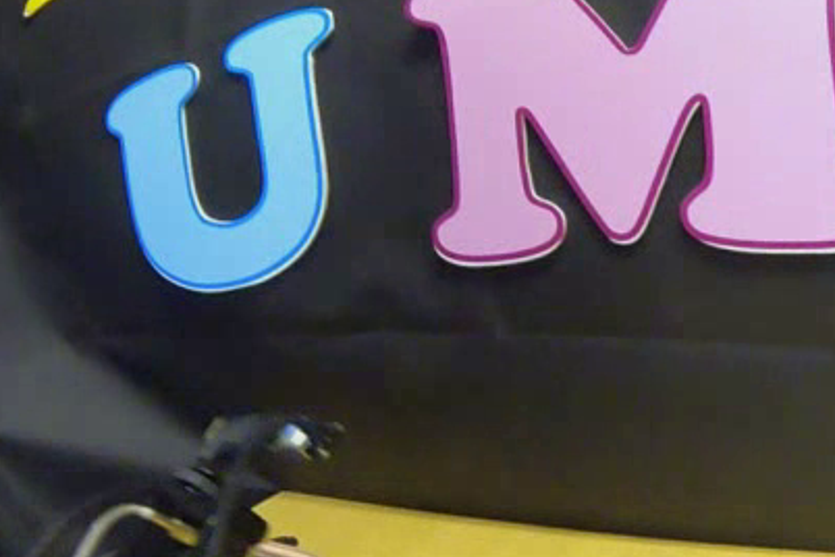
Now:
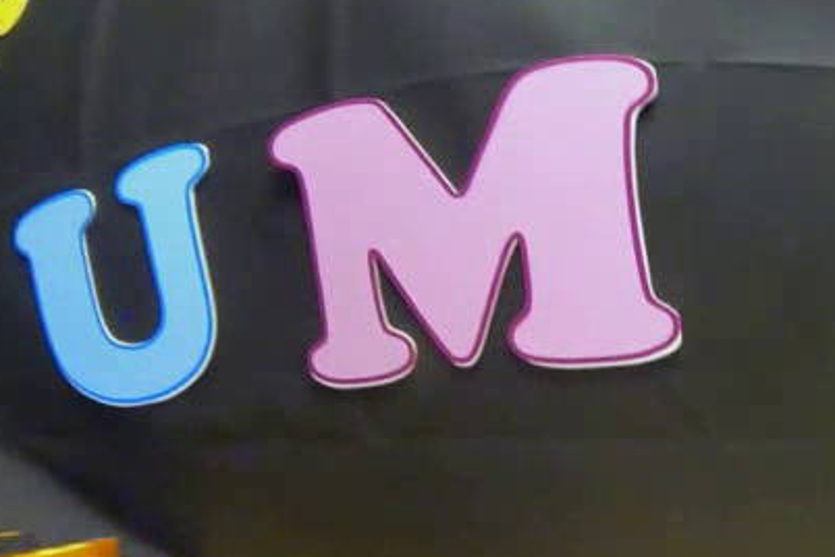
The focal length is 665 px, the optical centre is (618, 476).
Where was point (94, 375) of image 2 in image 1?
[181, 257]
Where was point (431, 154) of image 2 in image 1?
[597, 11]
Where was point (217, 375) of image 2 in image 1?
[322, 253]
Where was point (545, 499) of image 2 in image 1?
[702, 417]
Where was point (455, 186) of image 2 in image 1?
[627, 42]
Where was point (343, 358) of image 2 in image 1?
[476, 231]
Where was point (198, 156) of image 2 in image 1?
[321, 20]
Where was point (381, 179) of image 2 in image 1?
[537, 35]
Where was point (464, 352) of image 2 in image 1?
[624, 227]
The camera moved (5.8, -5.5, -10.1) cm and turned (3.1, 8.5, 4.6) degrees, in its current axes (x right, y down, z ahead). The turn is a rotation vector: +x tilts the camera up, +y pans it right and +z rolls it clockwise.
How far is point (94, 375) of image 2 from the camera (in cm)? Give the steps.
Same point in image 1: (181, 257)
Lens distortion: too large to triangulate
Depth ≈ 60.1 cm
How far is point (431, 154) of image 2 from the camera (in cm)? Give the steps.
Same point in image 1: (597, 11)
Lens distortion: too large to triangulate
Depth ≈ 49.0 cm
